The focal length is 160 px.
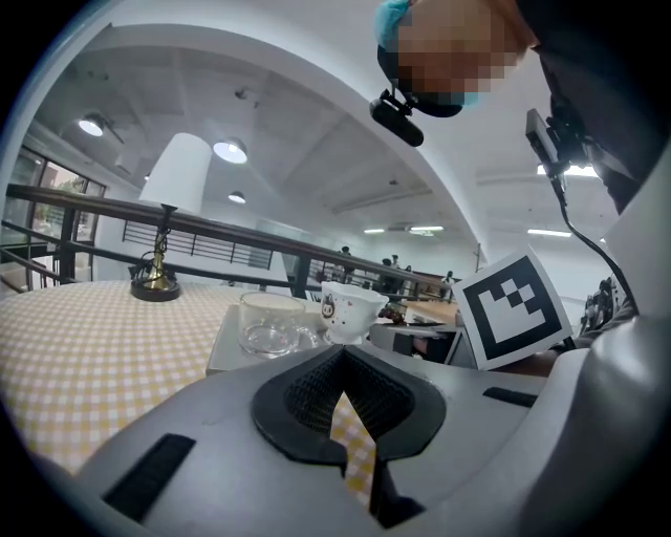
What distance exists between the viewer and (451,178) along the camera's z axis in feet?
5.42

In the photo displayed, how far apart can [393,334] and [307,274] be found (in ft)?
2.34

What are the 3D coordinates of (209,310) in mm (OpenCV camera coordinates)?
(-300, 102, 301)

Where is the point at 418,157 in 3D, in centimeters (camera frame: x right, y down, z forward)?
(76.4, -104.1, 123.2)

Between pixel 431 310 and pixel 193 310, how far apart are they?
1.18 m

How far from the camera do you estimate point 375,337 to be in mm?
179

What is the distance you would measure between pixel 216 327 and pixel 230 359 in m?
0.16

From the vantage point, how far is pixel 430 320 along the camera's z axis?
0.92 meters

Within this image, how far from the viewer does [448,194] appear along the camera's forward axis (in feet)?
5.36

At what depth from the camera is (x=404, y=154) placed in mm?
1254

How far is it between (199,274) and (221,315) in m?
0.39

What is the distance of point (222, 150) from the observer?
1.55 m

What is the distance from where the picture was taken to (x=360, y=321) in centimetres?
20.3

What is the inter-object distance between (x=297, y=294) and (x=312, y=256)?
0.709 feet

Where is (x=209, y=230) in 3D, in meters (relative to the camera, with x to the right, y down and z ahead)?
(-0.520, -0.149, 0.525)

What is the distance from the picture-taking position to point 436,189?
162.6cm

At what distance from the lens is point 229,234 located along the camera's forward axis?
573 mm
